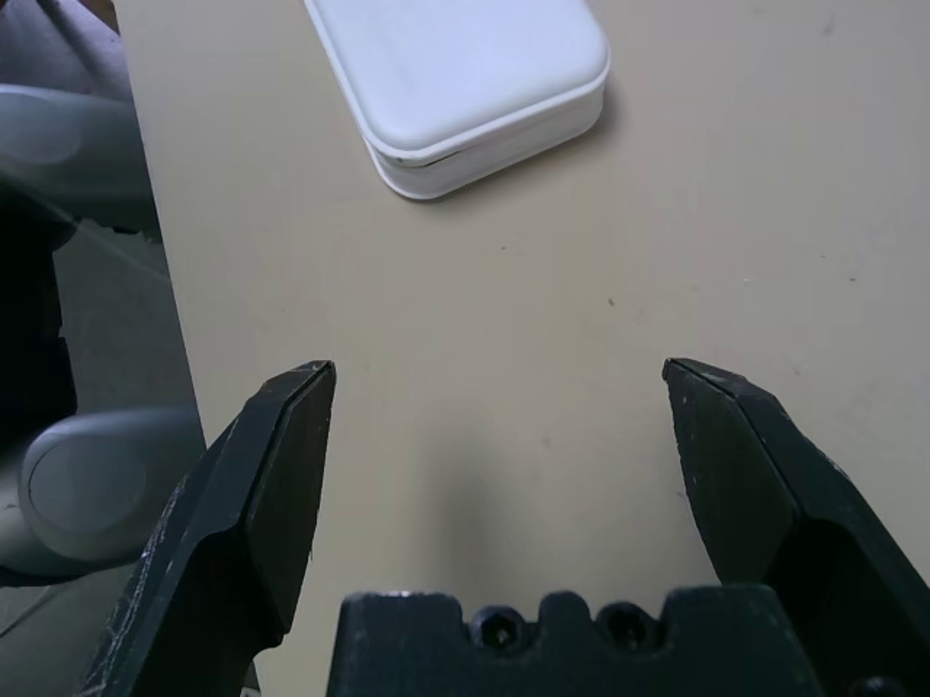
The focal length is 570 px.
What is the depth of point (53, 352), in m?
0.360
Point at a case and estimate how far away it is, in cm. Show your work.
Position in the image: (465, 80)
Edge pixels: (346, 100), (602, 100)
Size in the image = 602 − 346 = 256 px
Physical size ≈ 8.9 cm
Distance from the camera = focal length × physical size ÷ size in the image = 570 × 8.9 ÷ 256 = 19.8 cm
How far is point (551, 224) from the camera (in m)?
0.197
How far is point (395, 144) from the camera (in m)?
0.189
